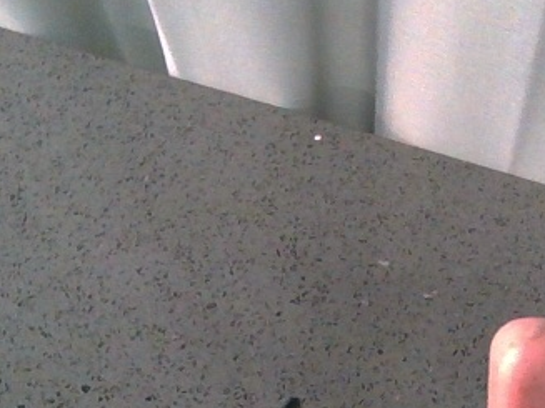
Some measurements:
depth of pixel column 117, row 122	0.38 m
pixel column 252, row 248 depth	0.32 m
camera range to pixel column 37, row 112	0.39 m
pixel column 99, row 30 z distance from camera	0.46 m
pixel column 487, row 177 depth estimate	0.33 m
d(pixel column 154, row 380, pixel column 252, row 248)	0.08 m
